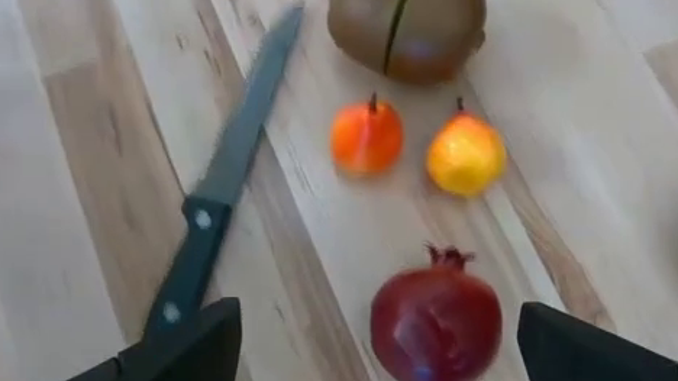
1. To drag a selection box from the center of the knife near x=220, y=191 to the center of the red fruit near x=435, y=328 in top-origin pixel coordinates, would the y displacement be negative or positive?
Positive
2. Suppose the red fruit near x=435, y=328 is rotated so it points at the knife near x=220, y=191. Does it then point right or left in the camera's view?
Left
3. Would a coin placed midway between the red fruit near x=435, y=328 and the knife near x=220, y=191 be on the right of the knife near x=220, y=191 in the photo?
Yes
